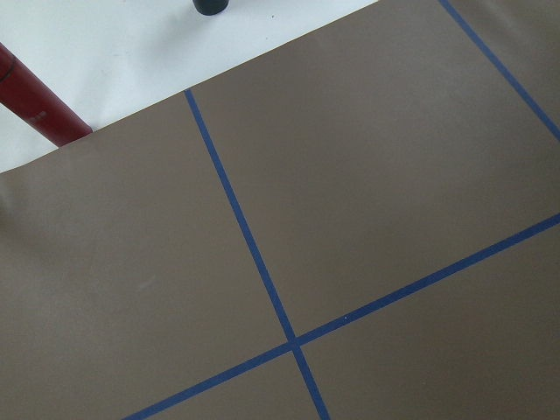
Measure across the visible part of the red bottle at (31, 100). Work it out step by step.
Physical size ≈ 5.4 cm
Edge pixels: (18, 115), (46, 86)
Apparent size = √((46 - 18)² + (115 - 86)²) = 40 px
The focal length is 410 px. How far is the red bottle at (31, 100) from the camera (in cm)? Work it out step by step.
Depth = focal length × physical size / apparent size = 410 × 5.4 / 40 = 55.4 cm
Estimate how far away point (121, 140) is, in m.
0.59
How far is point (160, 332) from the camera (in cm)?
48.4
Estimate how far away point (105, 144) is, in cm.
59.0
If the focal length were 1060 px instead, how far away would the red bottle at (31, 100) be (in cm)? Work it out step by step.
Depth = focal length × physical size / apparent size = 1060 × 5.4 / 40 = 143.1 cm
